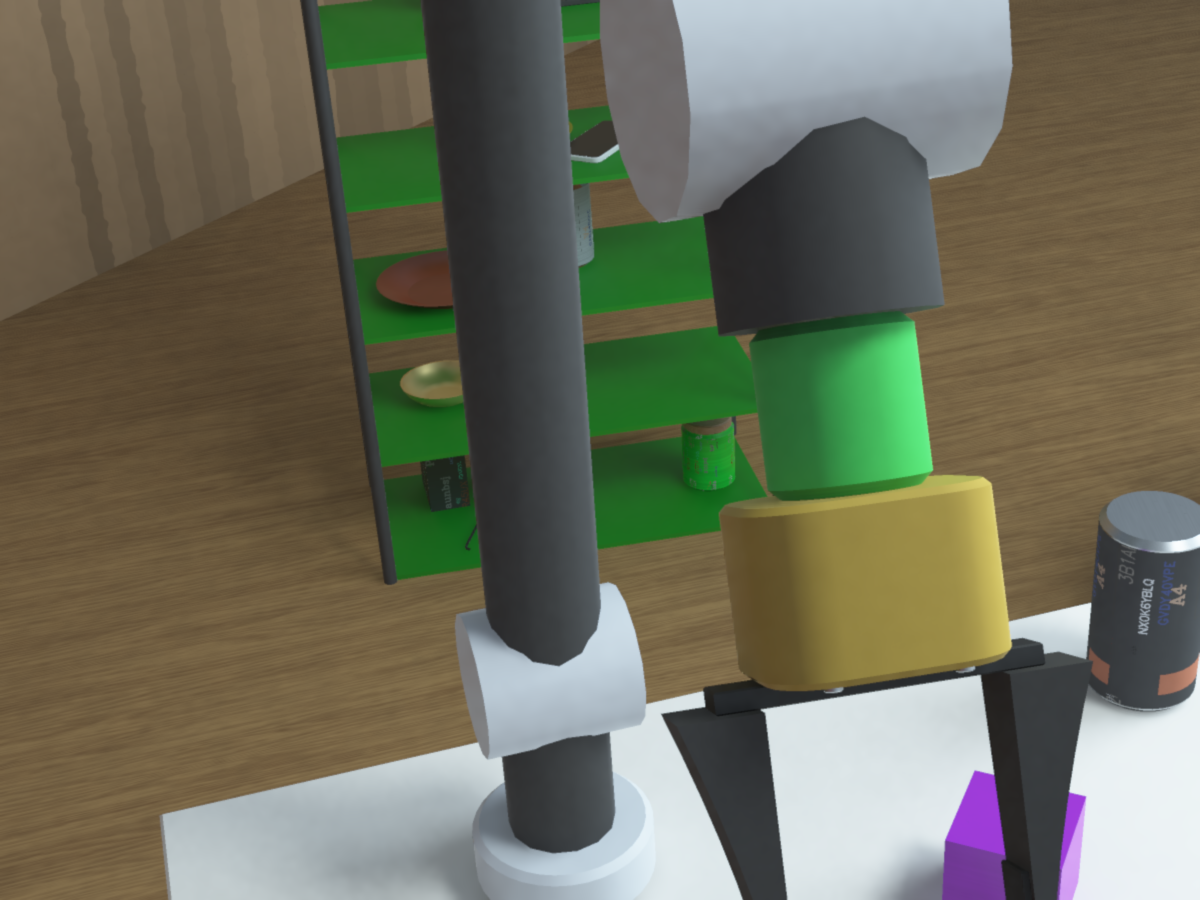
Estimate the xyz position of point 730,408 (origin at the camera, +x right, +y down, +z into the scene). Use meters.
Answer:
(0.189, -0.060, 2.540)

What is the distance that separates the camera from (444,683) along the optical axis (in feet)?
7.642

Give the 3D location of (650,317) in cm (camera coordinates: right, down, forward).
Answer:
(9.5, -25.0, 330.4)

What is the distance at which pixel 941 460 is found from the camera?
2768mm

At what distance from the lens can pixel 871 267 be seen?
0.423 metres

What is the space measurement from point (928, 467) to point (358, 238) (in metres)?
3.387

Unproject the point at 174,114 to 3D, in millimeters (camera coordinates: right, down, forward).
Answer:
(-904, -713, 3723)

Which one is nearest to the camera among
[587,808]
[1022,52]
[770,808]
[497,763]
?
[770,808]

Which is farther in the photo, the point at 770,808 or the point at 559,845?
the point at 559,845

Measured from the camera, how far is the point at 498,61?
2.376 feet

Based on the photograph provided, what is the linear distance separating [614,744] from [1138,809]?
307mm

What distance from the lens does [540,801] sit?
3.025 feet

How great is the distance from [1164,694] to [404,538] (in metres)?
1.710

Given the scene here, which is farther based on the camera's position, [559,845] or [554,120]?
[559,845]

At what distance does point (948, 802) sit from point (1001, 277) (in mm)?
2488

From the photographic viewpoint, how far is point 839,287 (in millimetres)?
422

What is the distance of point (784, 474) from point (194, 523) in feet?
7.862

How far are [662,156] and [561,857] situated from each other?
0.577 m

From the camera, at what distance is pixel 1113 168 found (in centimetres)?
383.9

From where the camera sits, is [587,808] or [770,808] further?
[587,808]

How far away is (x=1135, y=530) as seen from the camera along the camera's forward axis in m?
1.021

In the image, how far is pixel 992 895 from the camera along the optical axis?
89.7cm

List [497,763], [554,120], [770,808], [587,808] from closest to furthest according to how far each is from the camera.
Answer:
1. [770,808]
2. [554,120]
3. [587,808]
4. [497,763]
